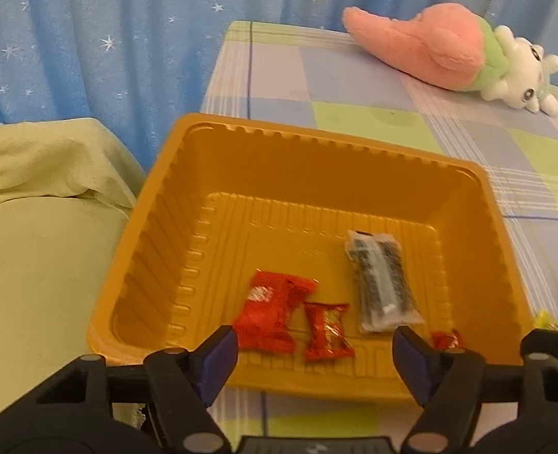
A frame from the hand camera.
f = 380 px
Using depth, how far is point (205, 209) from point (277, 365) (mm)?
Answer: around 147 mm
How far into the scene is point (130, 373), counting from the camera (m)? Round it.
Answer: around 0.09 m
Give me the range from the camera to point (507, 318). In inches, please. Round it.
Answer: around 9 in
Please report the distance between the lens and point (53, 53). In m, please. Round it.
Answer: around 0.68 m
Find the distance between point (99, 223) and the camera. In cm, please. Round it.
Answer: around 72 cm
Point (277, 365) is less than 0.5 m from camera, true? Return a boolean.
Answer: true
